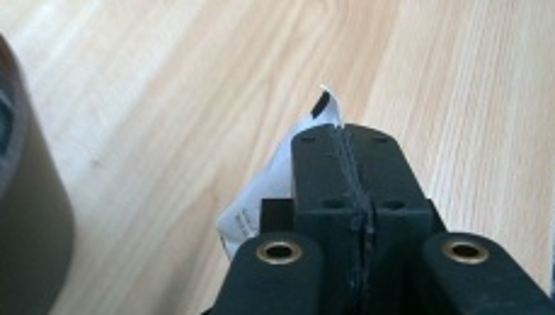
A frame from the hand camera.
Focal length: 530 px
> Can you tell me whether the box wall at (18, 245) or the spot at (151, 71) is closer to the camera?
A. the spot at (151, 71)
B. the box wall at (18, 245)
B
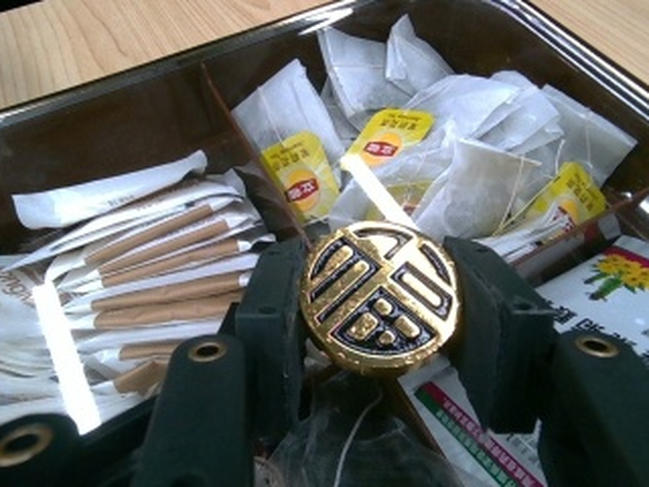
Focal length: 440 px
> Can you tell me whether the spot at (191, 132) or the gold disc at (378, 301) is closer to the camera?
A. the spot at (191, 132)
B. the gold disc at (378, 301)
B
